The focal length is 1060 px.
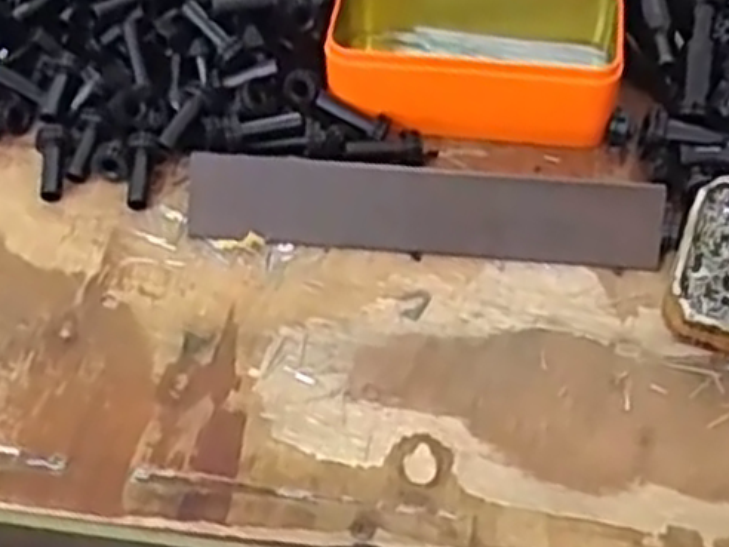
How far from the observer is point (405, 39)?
0.577 metres

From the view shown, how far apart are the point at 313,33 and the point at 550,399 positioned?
0.226 metres

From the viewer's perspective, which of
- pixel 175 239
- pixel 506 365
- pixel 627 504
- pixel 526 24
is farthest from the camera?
pixel 526 24

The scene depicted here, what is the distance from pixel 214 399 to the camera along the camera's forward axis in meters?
0.447

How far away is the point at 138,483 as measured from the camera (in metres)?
0.423

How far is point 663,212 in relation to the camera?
1.564 feet

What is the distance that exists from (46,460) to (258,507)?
3.49 inches

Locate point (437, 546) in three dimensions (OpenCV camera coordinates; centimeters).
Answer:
(2.8, 10.5, 40.5)

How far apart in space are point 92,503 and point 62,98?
0.215m

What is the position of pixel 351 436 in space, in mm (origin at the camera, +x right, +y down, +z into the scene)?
(-5, 67, 435)

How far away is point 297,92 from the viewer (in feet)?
1.746

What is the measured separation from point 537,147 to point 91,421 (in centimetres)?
24.9

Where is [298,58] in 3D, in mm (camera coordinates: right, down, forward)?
(-33, -109, 546)

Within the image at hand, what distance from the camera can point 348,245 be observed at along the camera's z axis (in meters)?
0.494

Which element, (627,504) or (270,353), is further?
(270,353)

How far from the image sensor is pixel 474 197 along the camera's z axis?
486mm

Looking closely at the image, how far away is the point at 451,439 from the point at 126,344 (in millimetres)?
147

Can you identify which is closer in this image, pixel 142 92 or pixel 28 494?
pixel 28 494

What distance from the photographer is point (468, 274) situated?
483 millimetres

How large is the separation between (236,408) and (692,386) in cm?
19.3

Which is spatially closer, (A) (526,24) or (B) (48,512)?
(B) (48,512)

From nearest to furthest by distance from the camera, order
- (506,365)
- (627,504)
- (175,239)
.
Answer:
(627,504)
(506,365)
(175,239)

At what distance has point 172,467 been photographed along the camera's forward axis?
1.406 ft
